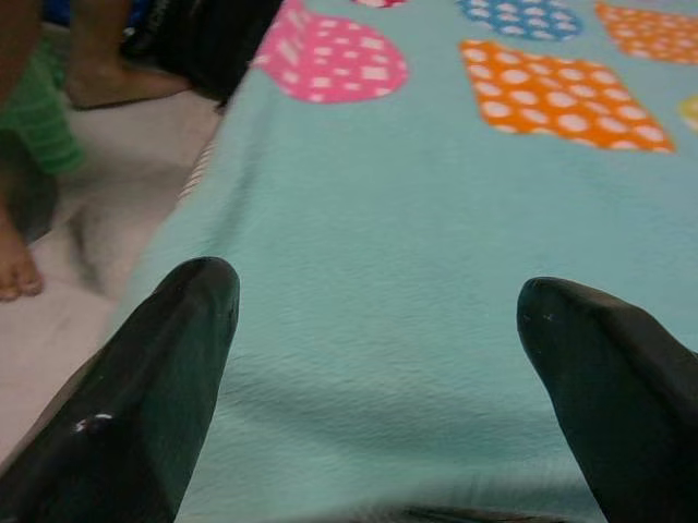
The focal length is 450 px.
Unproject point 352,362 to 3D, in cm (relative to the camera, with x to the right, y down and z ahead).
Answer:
(-0.1, 3.9, 17.2)

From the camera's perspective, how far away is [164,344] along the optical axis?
0.065 meters

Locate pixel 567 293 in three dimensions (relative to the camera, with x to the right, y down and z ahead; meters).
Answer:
(0.041, 0.006, 0.086)

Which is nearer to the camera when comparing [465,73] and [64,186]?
[465,73]

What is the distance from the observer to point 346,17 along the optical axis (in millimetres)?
379

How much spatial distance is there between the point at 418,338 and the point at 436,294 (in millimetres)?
25

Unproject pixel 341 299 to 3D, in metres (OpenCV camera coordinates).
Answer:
(-0.005, 0.016, 0.189)

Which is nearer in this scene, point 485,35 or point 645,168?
point 645,168

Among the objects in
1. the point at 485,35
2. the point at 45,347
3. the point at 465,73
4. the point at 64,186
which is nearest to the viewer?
the point at 465,73

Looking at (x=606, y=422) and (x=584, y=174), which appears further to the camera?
(x=584, y=174)

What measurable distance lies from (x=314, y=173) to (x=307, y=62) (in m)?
0.125

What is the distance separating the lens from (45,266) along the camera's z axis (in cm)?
72.3

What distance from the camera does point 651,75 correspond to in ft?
1.283

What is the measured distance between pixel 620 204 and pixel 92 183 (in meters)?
0.869

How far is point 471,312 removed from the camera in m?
0.194

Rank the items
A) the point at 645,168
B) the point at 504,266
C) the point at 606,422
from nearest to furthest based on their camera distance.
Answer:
the point at 606,422 → the point at 504,266 → the point at 645,168

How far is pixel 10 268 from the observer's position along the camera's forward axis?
0.668 metres

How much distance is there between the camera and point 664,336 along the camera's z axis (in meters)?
0.069

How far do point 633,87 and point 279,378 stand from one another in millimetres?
378

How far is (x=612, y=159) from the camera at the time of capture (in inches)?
11.36

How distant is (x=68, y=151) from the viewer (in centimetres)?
81.2

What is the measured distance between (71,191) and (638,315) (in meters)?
0.946

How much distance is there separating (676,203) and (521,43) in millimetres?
215
